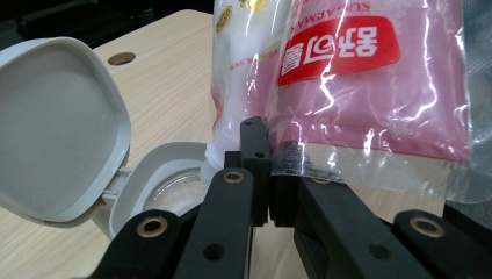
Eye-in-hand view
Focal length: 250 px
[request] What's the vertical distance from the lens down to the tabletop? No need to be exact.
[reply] 22 cm
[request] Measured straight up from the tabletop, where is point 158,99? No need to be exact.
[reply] 0 cm
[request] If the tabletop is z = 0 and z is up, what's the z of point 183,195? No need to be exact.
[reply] 8 cm
